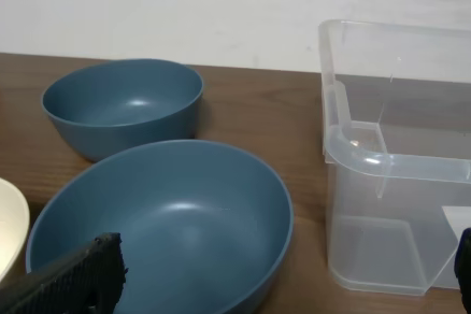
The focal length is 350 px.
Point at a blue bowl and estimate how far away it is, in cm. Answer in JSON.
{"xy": [122, 104], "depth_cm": 46.1}
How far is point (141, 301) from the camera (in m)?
0.25
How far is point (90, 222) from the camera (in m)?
0.27
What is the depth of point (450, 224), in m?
0.22
